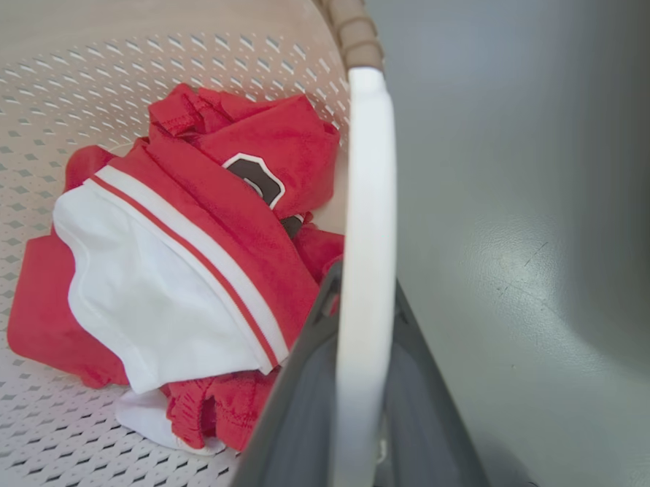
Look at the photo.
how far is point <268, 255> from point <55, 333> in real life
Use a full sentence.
Going straight from point <55, 333> to point <268, 255> covers 143mm.
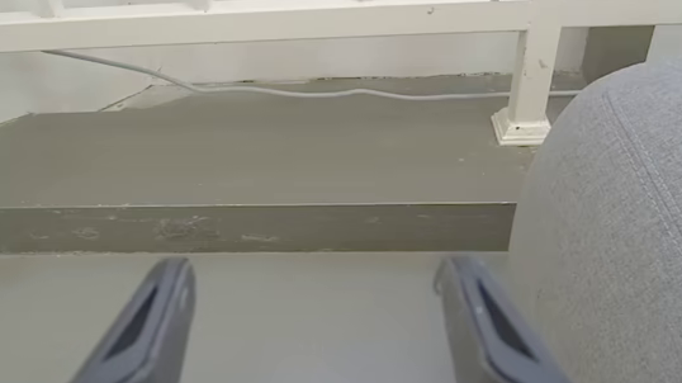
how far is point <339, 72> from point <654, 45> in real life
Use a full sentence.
Going straight from point <654, 45> to point <339, 72> covers 458mm.
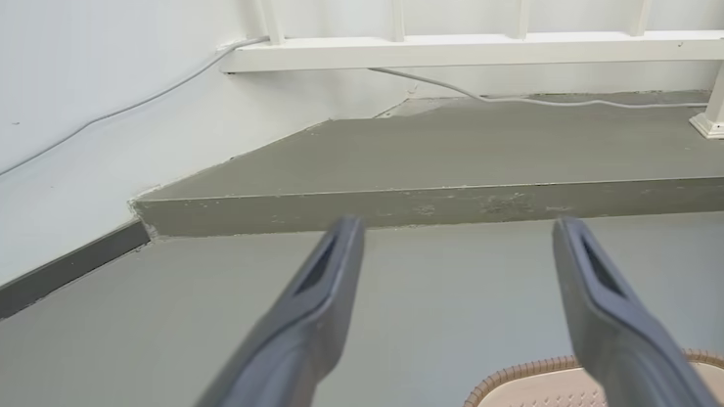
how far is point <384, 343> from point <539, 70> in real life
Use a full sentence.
Going straight from point <539, 70> to point <384, 343> covers 654mm.
